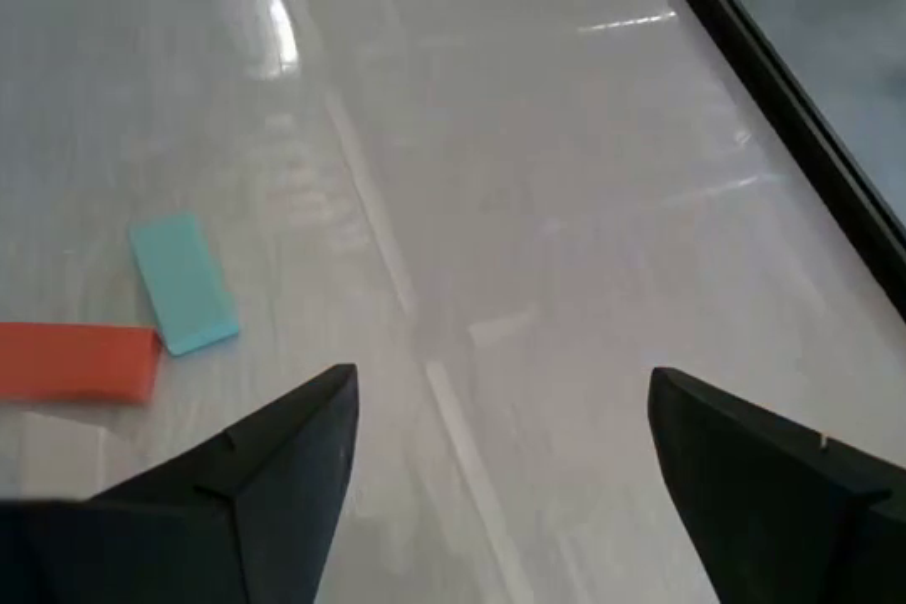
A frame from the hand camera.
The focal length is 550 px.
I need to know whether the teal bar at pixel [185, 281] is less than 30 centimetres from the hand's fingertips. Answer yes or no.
yes

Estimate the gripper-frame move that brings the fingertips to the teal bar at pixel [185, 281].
12.9 centimetres left, then 2.1 centimetres down, then 13.1 centimetres forward

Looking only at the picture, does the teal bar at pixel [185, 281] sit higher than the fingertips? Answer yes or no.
yes

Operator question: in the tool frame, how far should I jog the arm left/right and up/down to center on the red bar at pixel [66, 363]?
16.7 centimetres left, then 4.5 centimetres down

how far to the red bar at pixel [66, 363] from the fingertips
19.9 centimetres

